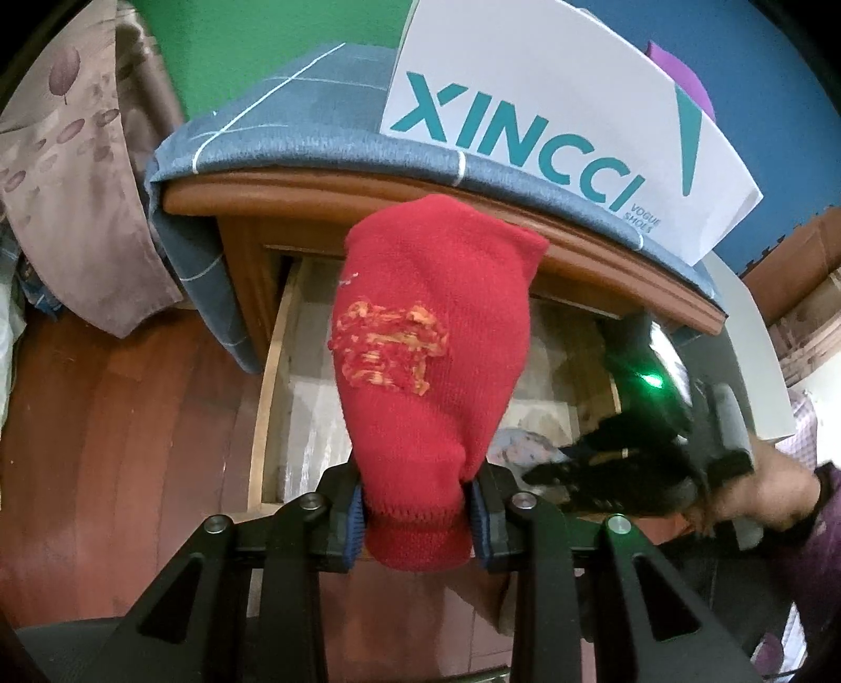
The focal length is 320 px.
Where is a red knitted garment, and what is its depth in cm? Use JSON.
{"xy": [436, 336], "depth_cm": 7.7}
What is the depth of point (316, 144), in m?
0.12
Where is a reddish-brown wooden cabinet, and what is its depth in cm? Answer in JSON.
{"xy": [236, 252], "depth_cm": 19.2}
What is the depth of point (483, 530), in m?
0.07
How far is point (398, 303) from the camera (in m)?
0.08
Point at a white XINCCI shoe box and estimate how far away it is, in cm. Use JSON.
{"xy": [552, 121], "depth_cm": 13.3}
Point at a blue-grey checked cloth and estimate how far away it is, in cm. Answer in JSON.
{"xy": [315, 100], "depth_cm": 15.7}
